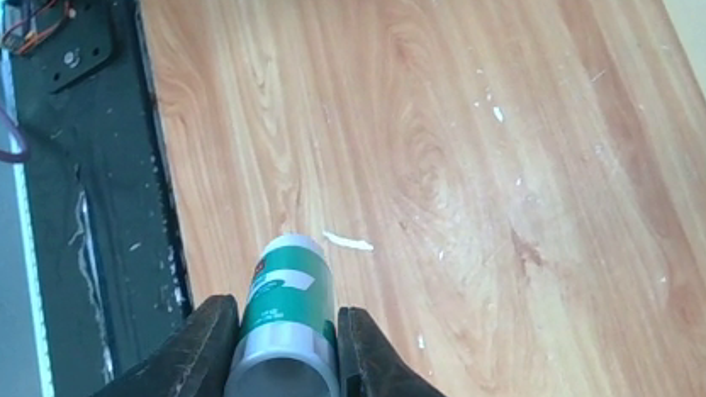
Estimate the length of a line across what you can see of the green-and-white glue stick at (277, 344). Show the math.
True span ~ 1.6 cm
Edges: (240, 344), (335, 344)
Span in pixels = 335 - 240 = 95 px
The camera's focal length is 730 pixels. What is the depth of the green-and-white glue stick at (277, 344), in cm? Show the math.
Depth = focal length * true span / span in pixels = 730 * 1.6 / 95 = 12.3 cm
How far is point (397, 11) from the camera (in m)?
0.419
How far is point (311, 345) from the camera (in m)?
0.119
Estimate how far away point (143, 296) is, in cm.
47.4
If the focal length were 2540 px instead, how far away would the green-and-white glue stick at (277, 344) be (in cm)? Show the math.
Depth = focal length * true span / span in pixels = 2540 * 1.6 / 95 = 42.8 cm
